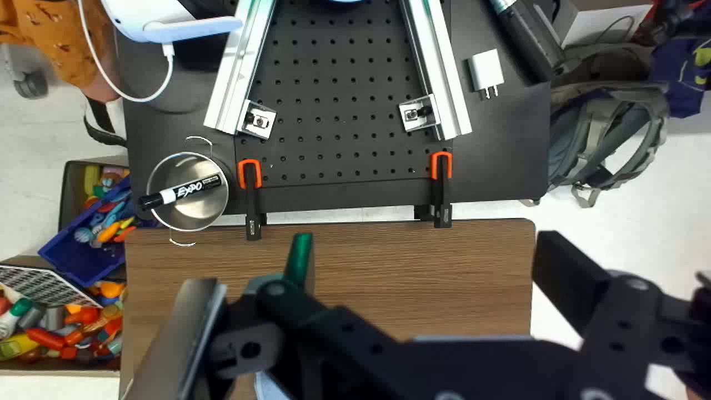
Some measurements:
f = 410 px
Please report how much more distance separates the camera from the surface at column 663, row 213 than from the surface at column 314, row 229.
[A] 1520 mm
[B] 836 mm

B

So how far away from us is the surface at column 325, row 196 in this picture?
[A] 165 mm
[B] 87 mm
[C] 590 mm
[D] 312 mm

C

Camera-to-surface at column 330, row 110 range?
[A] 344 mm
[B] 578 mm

B

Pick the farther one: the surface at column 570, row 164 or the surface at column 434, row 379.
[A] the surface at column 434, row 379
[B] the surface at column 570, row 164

B

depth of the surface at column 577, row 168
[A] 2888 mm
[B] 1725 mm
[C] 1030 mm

C

